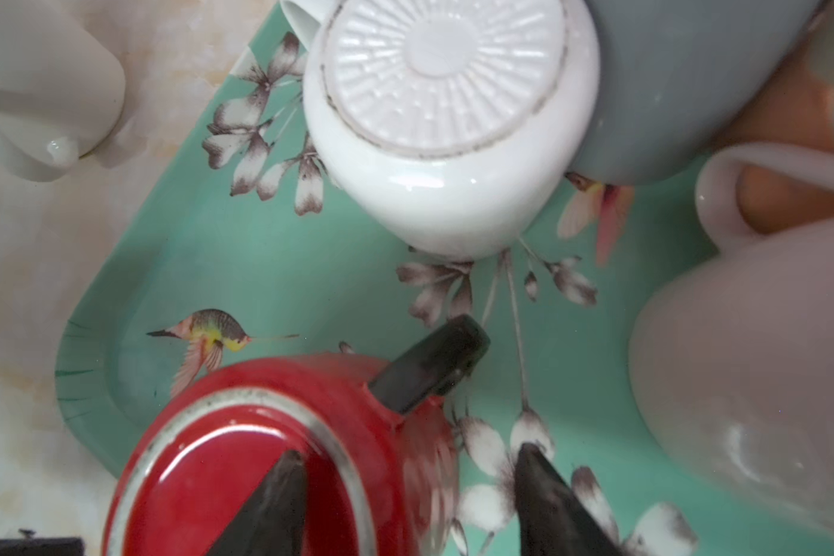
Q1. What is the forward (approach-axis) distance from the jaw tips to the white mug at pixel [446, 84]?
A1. 6.3cm.

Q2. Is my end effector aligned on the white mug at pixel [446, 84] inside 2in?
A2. No.

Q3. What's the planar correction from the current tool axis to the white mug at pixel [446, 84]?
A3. 1.0cm right, 7.4cm up.

